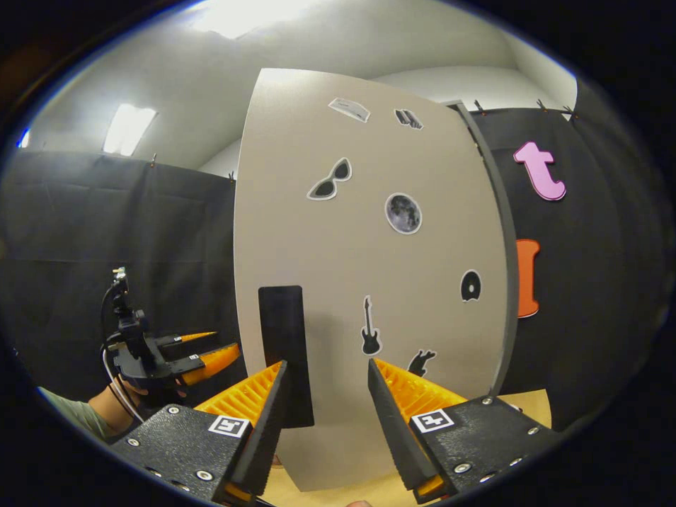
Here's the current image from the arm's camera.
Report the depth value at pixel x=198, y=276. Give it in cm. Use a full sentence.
The depth at pixel x=198, y=276 is 86.8 centimetres.
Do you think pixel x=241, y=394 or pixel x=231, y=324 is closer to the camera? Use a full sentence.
Checking pixel x=241, y=394 against pixel x=231, y=324, the one with less depth is pixel x=241, y=394.
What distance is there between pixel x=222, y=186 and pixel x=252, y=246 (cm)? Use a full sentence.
The 3D distance between pixel x=222, y=186 and pixel x=252, y=246 comes to 102.2 centimetres.
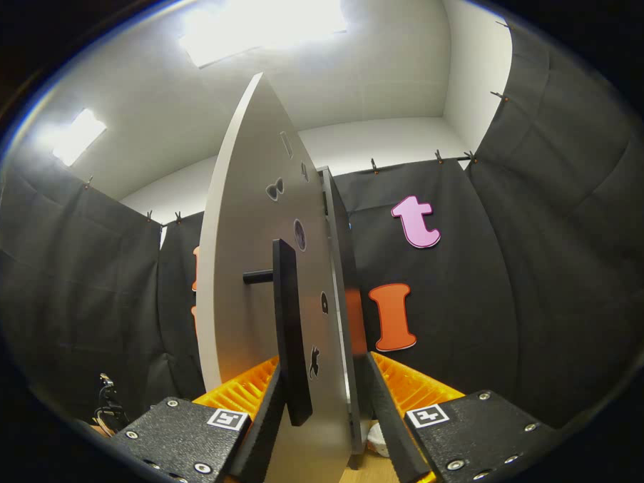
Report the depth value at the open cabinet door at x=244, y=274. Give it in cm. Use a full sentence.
The depth at the open cabinet door at x=244, y=274 is 15.3 centimetres.
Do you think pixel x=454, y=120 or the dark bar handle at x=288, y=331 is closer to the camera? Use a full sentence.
Checking pixel x=454, y=120 against the dark bar handle at x=288, y=331, the one with less depth is the dark bar handle at x=288, y=331.
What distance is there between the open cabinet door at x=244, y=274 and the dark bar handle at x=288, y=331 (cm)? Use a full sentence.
The 3D distance between the open cabinet door at x=244, y=274 and the dark bar handle at x=288, y=331 comes to 5.5 centimetres.
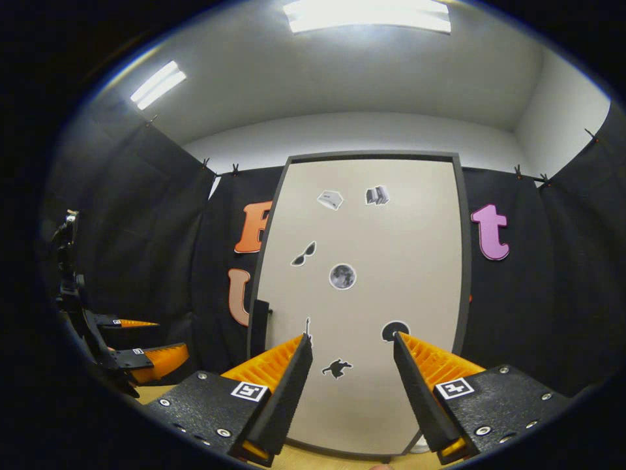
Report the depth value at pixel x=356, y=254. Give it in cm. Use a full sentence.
The depth at pixel x=356, y=254 is 32.7 centimetres.
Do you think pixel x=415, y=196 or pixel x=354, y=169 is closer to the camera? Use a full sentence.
Checking pixel x=415, y=196 against pixel x=354, y=169, the one with less depth is pixel x=415, y=196.
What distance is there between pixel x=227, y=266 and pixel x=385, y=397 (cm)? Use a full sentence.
The 3D distance between pixel x=227, y=266 and pixel x=385, y=397 comes to 77.4 centimetres.
